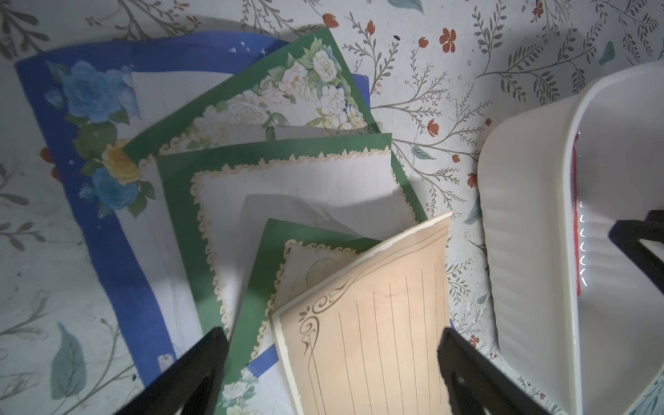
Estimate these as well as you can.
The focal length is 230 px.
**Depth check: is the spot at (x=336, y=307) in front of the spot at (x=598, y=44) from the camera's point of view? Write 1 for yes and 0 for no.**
1

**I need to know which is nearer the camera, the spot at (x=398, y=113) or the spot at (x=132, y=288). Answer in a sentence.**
From the camera's viewpoint, the closer of the spot at (x=398, y=113) and the spot at (x=132, y=288) is the spot at (x=132, y=288).

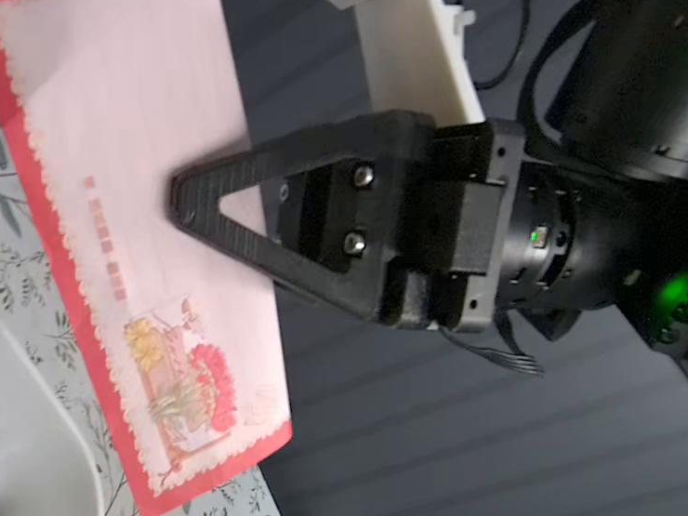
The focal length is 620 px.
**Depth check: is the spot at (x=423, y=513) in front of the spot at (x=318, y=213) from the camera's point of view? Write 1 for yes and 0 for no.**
0

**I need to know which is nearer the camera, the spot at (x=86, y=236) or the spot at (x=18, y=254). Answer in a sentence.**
From the camera's viewpoint, the closer of the spot at (x=86, y=236) and the spot at (x=18, y=254) is the spot at (x=86, y=236).

